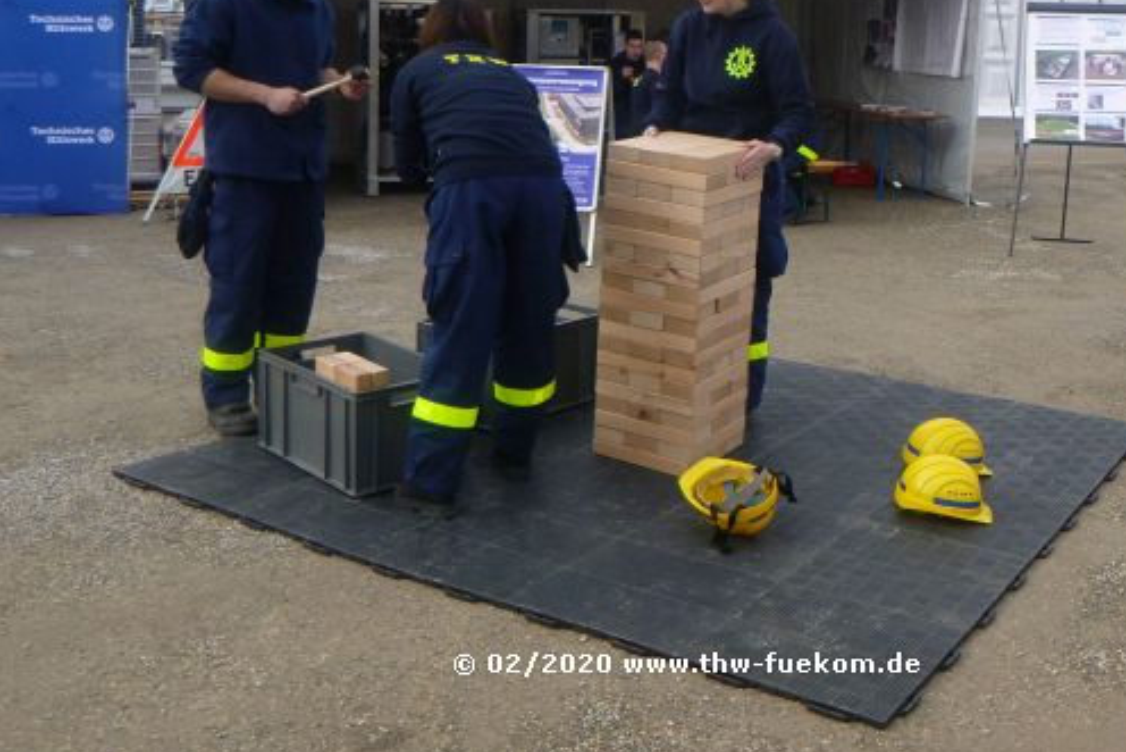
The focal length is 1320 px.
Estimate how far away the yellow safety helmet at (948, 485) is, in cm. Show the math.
Edges: (892, 493), (991, 509)
Real size ≈ 32.2 cm
Size in the image = √((991 - 892)² + (509 - 493)²) = 100 px
Depth = focal length × real size / size in the image = 1320 × 32.2 / 100 = 425.0 cm
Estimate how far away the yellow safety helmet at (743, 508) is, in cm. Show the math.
Edges: (712, 539), (791, 479)
Real size ≈ 30.0 cm
Size in the image = √((791 - 712)² + (539 - 479)²) = 99 px
Depth = focal length × real size / size in the image = 1320 × 30.0 / 99 = 400.0 cm
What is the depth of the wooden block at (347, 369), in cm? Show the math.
Edges: (315, 356), (386, 387)
Real size ≈ 25.8 cm
Size in the image = √((386 - 315)² + (387 - 356)²) = 77 px
Depth = focal length × real size / size in the image = 1320 × 25.8 / 77 = 442.3 cm
